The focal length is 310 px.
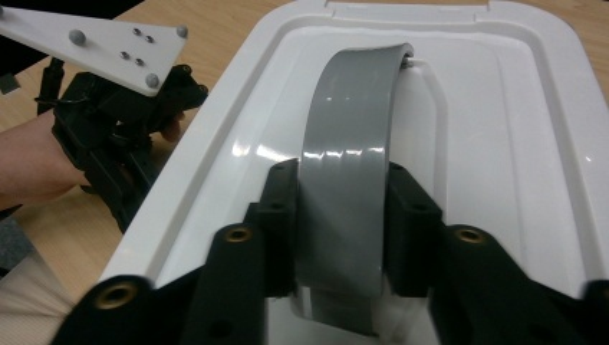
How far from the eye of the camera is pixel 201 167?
5.29 inches

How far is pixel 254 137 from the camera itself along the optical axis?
15.4 centimetres

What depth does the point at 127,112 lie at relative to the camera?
7.62 inches

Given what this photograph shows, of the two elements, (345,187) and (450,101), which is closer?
(345,187)

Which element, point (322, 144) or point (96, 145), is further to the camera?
point (96, 145)

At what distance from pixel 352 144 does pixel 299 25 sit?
0.501 ft

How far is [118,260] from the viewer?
0.121 meters

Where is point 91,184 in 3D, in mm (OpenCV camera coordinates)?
(-133, 8, 193)

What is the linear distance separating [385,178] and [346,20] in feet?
0.503

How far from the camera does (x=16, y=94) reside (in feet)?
1.313

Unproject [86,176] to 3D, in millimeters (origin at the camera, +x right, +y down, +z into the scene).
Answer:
(-134, 2, 191)

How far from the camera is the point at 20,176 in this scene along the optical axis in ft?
0.659

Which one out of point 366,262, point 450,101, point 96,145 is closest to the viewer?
point 366,262

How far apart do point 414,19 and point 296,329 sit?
7.30 inches

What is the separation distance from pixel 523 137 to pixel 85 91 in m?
0.230

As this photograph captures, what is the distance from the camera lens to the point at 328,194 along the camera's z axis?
0.086 meters

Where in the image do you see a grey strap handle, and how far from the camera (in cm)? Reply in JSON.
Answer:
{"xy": [352, 122], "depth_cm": 9.0}

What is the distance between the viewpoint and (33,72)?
0.425 m
